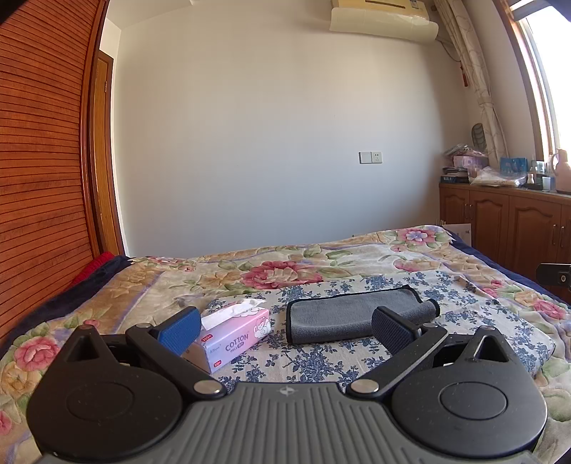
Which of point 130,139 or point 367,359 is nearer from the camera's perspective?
point 367,359

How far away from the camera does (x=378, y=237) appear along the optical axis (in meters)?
1.124

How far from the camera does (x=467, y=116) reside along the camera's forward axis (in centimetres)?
169.4

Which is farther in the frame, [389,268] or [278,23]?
[278,23]

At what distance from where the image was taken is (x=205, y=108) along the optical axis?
65.05 inches

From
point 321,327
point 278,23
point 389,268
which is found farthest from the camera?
point 278,23

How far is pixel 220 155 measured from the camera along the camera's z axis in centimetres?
175.0

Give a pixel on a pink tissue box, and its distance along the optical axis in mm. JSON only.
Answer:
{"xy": [232, 336], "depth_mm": 412}

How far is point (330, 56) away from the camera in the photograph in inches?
62.20

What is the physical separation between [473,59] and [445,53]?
47.5cm

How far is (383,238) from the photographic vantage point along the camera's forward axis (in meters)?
1.110

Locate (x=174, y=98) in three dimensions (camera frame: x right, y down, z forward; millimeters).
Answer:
(-840, -1099, 1613)

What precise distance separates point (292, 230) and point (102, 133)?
5.446 ft

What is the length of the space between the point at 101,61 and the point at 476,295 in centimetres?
260.1

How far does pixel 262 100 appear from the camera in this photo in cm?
166.2

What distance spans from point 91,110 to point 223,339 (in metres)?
1.049

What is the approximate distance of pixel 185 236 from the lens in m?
1.882

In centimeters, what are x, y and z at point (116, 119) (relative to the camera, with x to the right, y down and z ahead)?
(-137.2, -102.4, 161.1)

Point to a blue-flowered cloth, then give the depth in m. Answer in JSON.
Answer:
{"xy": [321, 357], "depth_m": 0.406}

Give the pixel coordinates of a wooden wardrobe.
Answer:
(39, 161)
